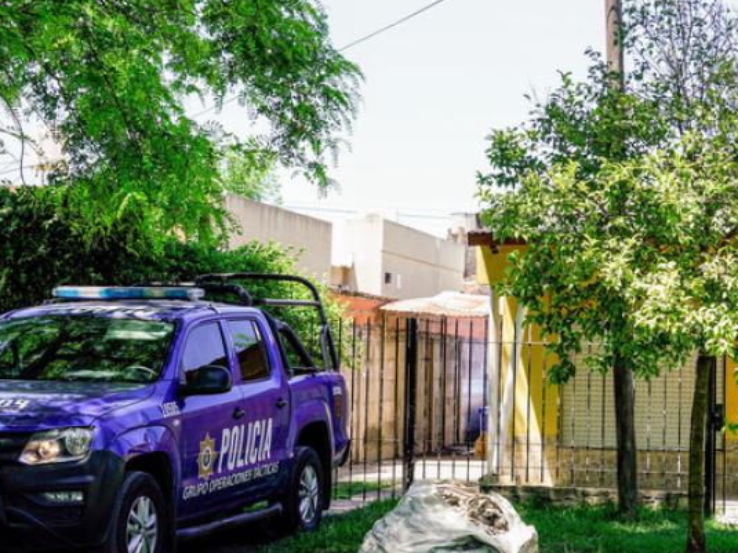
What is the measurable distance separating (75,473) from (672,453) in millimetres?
8709

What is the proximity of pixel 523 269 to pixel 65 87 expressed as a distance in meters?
3.89

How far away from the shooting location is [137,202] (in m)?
9.82

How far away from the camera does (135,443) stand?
26.1ft

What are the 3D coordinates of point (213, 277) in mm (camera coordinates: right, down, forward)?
(-1643, 16, 12957)

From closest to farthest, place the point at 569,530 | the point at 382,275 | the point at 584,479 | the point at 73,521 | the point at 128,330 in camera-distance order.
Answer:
the point at 73,521 → the point at 128,330 → the point at 569,530 → the point at 584,479 → the point at 382,275

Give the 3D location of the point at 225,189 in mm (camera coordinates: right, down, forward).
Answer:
(-1346, -815, 11554)

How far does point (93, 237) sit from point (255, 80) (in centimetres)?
242

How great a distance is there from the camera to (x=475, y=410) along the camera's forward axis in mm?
22545

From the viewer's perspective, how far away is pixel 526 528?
321 inches

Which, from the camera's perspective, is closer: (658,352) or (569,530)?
(658,352)

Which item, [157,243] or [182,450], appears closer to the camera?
[182,450]

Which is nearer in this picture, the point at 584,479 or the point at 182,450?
the point at 182,450

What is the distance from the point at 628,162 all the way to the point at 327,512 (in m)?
5.54

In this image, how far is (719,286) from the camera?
772 cm

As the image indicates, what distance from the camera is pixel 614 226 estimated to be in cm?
818

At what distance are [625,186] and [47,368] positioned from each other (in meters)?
4.28

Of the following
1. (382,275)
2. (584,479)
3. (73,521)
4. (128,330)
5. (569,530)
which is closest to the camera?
(73,521)

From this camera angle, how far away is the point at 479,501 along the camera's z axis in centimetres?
838

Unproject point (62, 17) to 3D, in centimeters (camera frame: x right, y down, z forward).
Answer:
(-216, -183, 875)

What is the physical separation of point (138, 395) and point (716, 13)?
5.44 metres

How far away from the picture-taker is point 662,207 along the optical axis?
25.3 ft

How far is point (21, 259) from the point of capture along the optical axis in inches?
487
